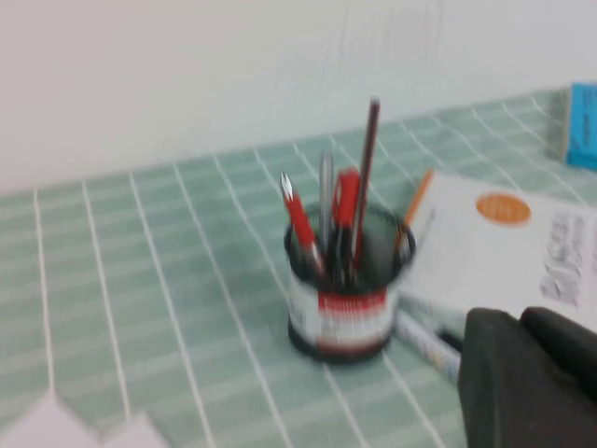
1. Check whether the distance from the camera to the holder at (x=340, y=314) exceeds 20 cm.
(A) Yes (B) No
A
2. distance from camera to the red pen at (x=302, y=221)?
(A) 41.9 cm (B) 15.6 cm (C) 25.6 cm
A
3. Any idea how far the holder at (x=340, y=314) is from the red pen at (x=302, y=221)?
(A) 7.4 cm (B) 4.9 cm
A
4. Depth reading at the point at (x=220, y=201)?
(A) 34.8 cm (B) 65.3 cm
B
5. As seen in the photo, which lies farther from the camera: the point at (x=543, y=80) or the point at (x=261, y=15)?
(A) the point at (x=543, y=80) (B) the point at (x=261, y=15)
A
